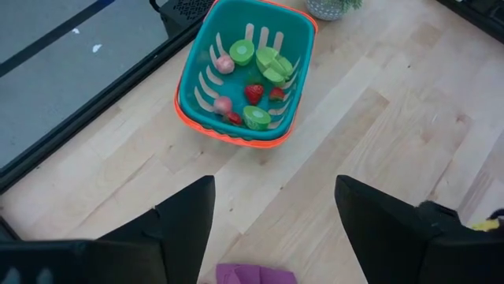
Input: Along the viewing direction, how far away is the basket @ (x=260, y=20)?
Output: 42.1 cm.
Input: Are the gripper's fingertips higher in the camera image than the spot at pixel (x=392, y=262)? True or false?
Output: True.
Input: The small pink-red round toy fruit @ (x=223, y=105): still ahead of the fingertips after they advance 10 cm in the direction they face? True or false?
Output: True.
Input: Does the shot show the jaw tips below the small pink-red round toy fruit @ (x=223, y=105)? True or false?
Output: True.
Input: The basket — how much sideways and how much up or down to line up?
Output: Left by 0.1 cm; up by 10.4 cm.
